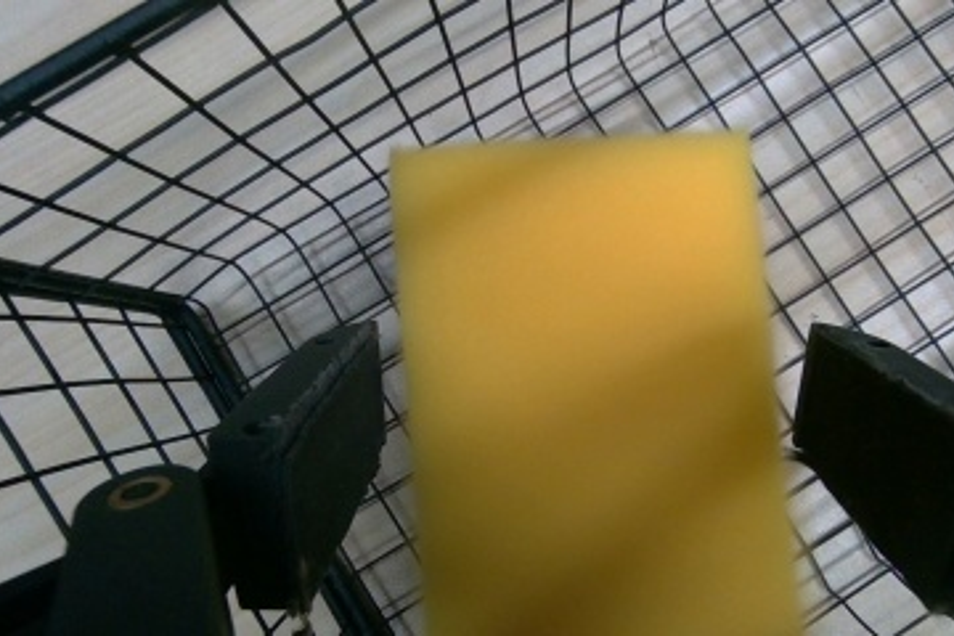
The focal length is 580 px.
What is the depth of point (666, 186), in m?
0.110
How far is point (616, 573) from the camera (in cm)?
10.2
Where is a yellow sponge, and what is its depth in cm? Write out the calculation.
Pixel: (605, 528)
Opposite edges: (411, 406), (770, 377)
Apparent span = sqrt((770 - 411)**2 + (406 - 377)**2) = 360 px
Real span ~ 6.5 cm
Distance from the camera = focal length * real span / apparent span = 580 * 6.5 / 360 = 10.5 cm
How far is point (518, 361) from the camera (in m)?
0.106
